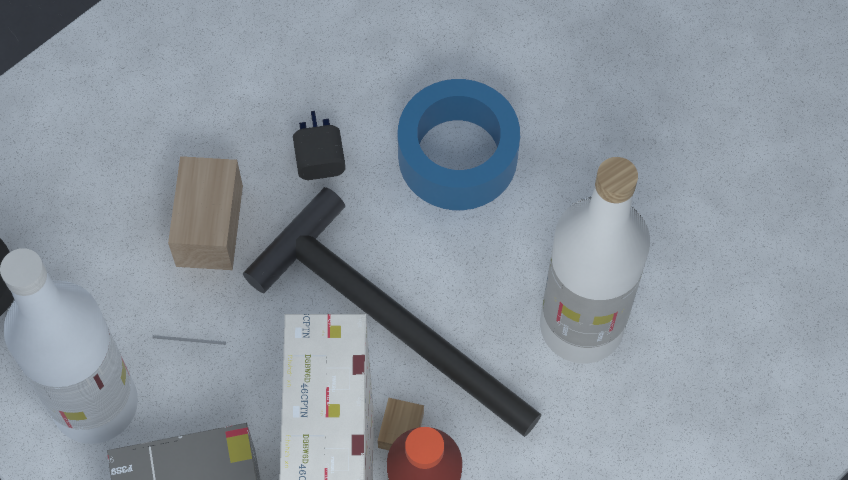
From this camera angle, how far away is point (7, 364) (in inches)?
59.60

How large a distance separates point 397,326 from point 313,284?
0.094m

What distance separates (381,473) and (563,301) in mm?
223

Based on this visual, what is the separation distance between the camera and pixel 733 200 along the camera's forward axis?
158.0 cm

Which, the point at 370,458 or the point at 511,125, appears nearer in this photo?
the point at 370,458

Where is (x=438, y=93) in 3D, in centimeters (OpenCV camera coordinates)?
(1.3, -13.4, 157.1)

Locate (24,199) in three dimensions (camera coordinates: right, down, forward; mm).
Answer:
(-369, -37, 1580)

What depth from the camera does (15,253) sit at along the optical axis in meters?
1.229

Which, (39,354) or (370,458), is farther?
(370,458)

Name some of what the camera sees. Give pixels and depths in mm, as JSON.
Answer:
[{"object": "block", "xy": [398, 421], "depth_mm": 1470}]

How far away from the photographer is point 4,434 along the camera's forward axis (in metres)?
1.488

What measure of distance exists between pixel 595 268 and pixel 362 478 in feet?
0.833

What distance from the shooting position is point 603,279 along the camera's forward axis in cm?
134.3

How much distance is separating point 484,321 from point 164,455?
0.315 m

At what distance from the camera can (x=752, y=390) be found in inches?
59.26

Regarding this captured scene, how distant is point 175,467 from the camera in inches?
54.82

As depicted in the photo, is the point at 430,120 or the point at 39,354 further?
the point at 430,120

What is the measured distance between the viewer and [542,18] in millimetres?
1659
